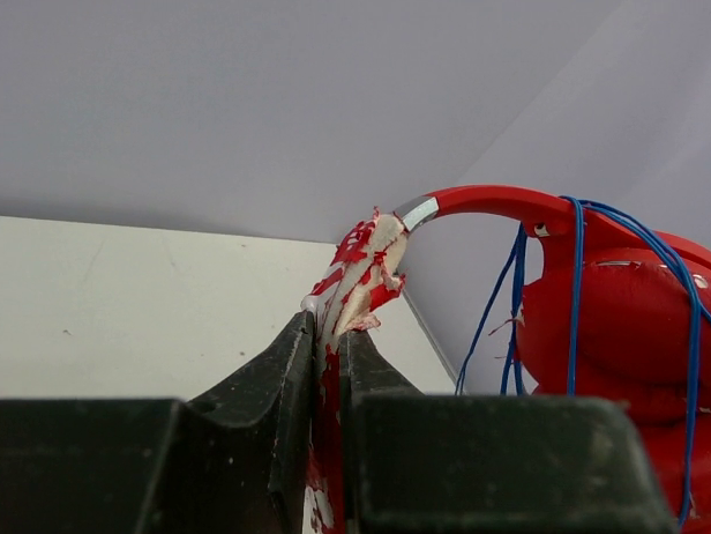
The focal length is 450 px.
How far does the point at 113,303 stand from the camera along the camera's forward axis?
539mm

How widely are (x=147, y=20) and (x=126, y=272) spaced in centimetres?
29.9

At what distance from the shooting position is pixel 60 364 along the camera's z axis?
18.15 inches

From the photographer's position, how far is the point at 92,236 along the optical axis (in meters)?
0.585

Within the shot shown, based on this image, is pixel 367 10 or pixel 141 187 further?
pixel 141 187

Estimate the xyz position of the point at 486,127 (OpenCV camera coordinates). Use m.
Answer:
(0.230, -0.244, 0.804)

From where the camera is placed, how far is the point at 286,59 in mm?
536

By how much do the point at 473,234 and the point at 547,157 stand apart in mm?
186

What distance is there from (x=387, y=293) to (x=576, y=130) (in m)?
0.741

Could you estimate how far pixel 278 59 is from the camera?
532mm

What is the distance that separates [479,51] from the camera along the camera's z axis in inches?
25.85

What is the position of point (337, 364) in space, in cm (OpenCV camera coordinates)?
(-0.5, 2.5, 11.7)

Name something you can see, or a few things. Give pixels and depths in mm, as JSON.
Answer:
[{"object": "red earcups", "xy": [630, 328], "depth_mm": 159}]

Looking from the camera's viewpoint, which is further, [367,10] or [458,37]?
[458,37]

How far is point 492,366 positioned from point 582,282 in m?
0.712

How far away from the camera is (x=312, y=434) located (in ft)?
0.363

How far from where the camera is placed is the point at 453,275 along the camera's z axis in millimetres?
903

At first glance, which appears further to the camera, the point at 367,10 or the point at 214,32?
the point at 367,10
